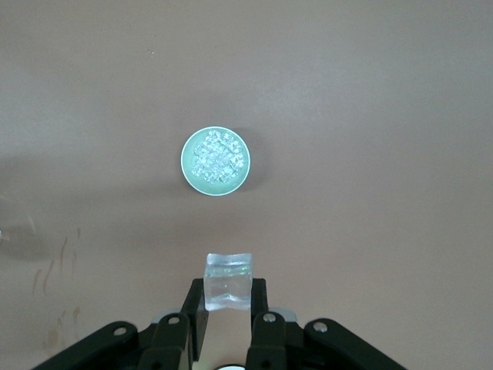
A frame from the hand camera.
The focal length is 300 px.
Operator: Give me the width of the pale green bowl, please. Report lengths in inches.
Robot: 5.3 inches
